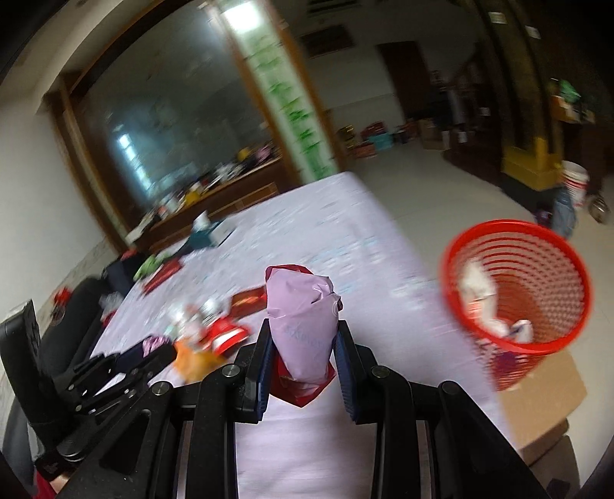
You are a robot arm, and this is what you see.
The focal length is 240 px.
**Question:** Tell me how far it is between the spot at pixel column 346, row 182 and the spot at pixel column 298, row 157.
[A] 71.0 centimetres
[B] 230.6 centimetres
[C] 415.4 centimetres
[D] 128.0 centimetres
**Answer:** A

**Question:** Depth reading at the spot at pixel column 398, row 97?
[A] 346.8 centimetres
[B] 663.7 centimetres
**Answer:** A

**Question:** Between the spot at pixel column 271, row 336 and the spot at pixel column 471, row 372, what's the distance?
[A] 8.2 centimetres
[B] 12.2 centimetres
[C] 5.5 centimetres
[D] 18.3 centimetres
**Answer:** D

